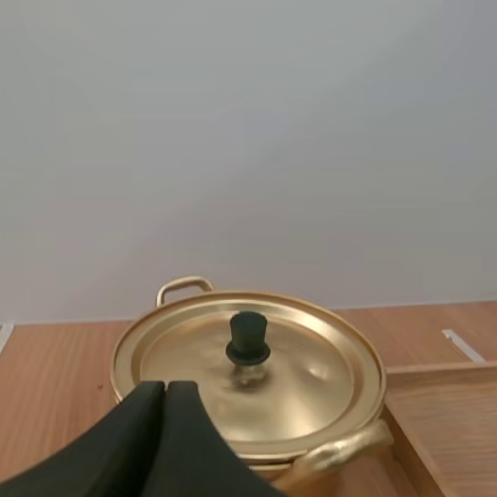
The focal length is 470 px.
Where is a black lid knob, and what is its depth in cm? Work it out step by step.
Pixel: (247, 350)
Edges: (248, 311), (248, 365)
Apparent span = 365 - 311 = 54 px
True span: about 3.3 cm
Distance from the camera = focal length * true span / apparent span = 470 * 3.3 / 54 = 28.7 cm
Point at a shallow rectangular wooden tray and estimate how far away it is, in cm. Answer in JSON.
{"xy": [496, 438], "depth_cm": 32.9}
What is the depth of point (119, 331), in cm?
48.0
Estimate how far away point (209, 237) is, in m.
0.475
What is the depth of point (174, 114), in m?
0.418
